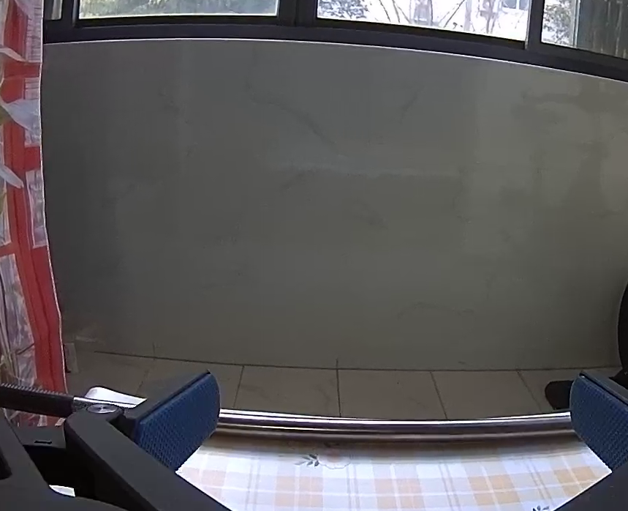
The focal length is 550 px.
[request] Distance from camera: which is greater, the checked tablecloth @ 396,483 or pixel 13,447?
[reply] The checked tablecloth @ 396,483.
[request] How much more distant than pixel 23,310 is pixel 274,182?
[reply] Approx. 2.0 feet.
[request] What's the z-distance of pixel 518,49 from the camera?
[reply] Approx. 4.9 feet.
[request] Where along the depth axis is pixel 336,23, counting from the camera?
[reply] Approx. 5.0 feet.
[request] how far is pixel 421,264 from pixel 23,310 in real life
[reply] Approx. 3.6 feet.
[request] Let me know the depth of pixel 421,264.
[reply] Approx. 5.3 feet.
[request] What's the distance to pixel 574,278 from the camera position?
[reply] Approx. 5.2 feet.
